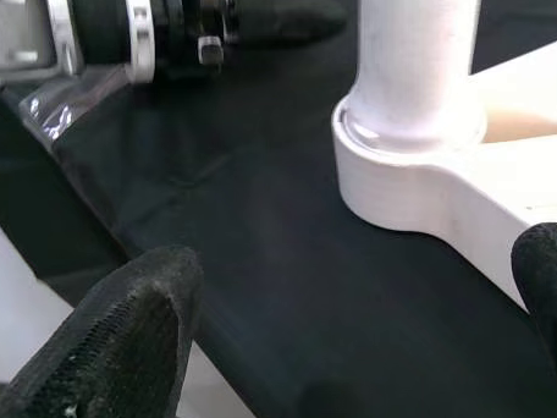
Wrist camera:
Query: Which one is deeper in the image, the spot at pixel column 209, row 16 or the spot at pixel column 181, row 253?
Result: the spot at pixel column 209, row 16
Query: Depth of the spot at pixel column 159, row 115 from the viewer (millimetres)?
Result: 264 millimeters
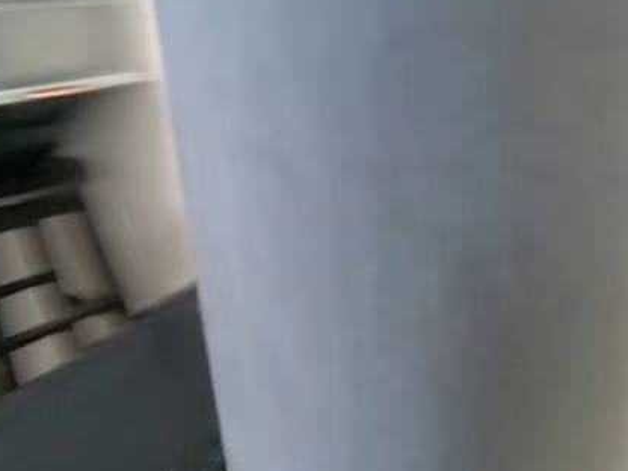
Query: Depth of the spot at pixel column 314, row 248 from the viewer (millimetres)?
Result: 49 millimeters
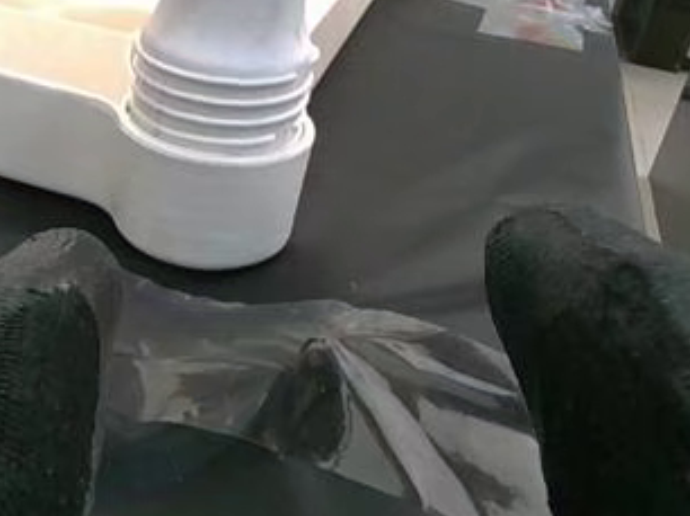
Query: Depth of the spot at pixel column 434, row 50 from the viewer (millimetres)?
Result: 504 millimeters
